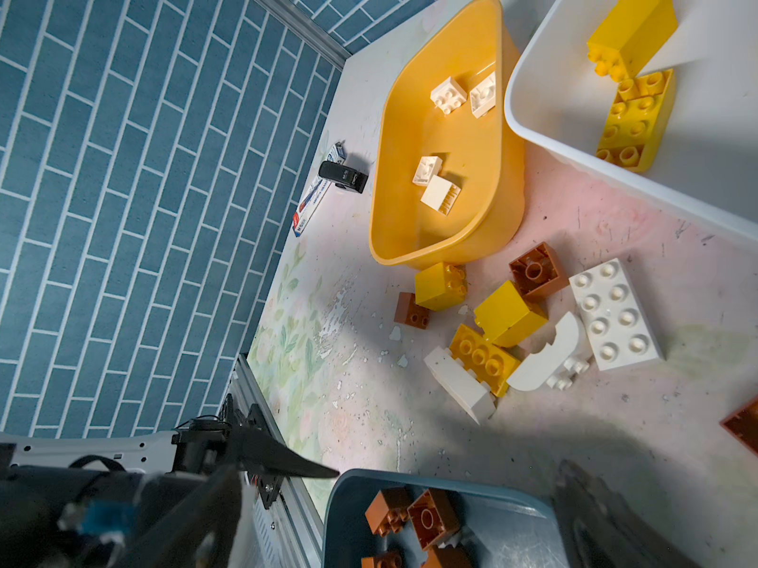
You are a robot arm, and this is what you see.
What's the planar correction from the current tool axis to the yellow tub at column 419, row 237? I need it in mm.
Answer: Move 39 mm to the right and 28 mm down.
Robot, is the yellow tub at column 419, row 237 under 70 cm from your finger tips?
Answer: yes
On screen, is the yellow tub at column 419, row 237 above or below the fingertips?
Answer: The yellow tub at column 419, row 237 appears above the fingertips in the photo.
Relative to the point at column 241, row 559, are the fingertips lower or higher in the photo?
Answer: In the photo, the fingertips appear higher than the point at column 241, row 559.
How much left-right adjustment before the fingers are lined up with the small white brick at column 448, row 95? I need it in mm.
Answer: Estimate: 74 mm to the right.
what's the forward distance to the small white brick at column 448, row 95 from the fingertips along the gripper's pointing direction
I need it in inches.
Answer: Close to 15.1 in.
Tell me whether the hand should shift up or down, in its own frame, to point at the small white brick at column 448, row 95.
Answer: It's up in the gripper's frame.
